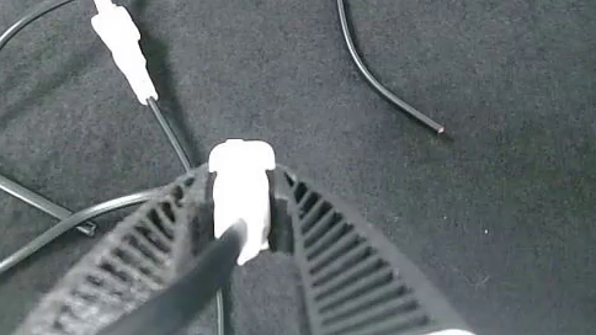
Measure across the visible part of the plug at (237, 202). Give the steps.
Actual size ~ 1.3 cm
Opposite edges: (213, 202), (269, 202)
Apparent size = 269 - 213 = 56 px
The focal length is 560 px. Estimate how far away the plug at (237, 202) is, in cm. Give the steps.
Distance = focal length * actual size / apparent size = 560 * 1.3 / 56 = 13.0 cm
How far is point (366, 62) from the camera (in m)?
0.225
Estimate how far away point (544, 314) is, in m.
0.189
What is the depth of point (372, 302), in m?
0.089
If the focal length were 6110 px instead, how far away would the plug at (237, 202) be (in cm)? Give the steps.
Distance = focal length * actual size / apparent size = 6110 * 1.3 / 56 = 141.8 cm
